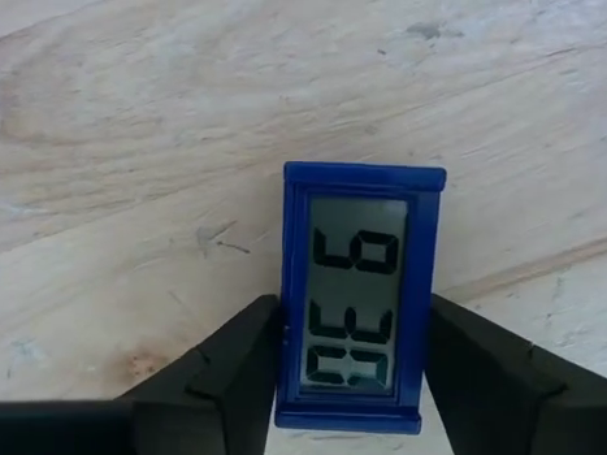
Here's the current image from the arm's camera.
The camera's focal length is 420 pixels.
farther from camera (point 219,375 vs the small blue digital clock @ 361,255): the small blue digital clock @ 361,255
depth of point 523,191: 4.1 in
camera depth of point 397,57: 3.8 in
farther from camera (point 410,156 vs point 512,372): point 410,156
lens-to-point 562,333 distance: 4.3 in
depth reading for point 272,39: 3.8 in
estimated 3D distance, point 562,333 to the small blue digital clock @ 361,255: 2.4 in
